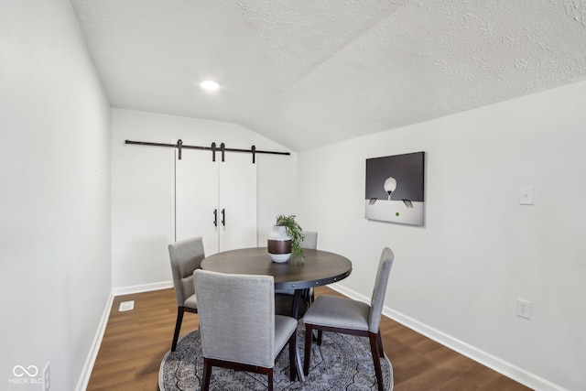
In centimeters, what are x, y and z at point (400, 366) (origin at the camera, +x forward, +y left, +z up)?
(210, -80, -127)

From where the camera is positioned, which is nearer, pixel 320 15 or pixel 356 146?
pixel 320 15

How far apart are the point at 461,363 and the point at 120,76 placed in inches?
149

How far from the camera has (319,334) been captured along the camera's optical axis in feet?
7.67

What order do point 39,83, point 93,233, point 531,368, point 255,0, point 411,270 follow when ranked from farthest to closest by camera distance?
point 411,270 → point 93,233 → point 531,368 → point 255,0 → point 39,83

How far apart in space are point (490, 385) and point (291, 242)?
1650 millimetres

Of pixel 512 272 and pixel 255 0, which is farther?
pixel 512 272

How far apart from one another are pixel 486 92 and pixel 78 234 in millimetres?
2910

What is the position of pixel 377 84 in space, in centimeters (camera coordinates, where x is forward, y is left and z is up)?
(232, -69, 91)

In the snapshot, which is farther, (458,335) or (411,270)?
(411,270)

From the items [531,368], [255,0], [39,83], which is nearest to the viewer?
[39,83]

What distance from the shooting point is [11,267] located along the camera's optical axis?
3.04 feet

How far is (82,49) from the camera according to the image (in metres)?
1.94

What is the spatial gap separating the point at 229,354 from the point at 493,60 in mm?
2324

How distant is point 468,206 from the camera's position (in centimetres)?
229

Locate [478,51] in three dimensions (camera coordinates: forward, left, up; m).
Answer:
(1.71, -1.12, 0.87)

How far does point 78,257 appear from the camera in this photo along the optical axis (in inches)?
70.6

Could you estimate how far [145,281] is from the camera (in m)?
3.73

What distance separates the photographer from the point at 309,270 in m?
1.98

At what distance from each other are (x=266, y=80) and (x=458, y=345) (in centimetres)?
282

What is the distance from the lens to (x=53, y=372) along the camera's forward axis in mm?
1309

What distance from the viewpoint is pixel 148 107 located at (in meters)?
3.55

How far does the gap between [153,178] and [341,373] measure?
3.19m
